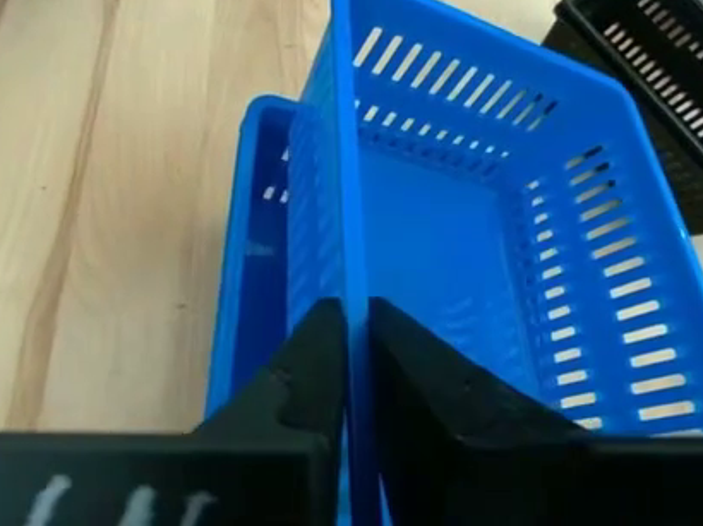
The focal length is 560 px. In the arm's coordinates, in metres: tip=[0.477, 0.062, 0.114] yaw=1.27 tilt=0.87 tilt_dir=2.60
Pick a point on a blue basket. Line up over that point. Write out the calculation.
Blue basket: at (470, 184)
Spot straight below the gripper: (240, 409)
Offset right in the picture ≈ 0.073 m
Offset up in the picture ≈ 0.076 m
Picture right, in the arm's axes = (cos(yaw), sin(yaw)) = (cos(1.27), sin(1.27)) = (0.296, 0.955)
Picture up, in the arm's axes = (-sin(yaw), cos(yaw)) = (-0.955, 0.296)
Move = offset right · picture right + offset up · picture up = 0.073 · (0.296, 0.955) + 0.076 · (-0.955, 0.296) = (-0.051, 0.092) m
Goal = tip + move = (0.477, 0.062) + (-0.051, 0.092) = (0.426, 0.154) m
Distance to move = √((-0.051)² + 0.092²) = 0.105 m
Lined up before the move (within 0.02 m)? 0.105 ≥ 0.02, so no
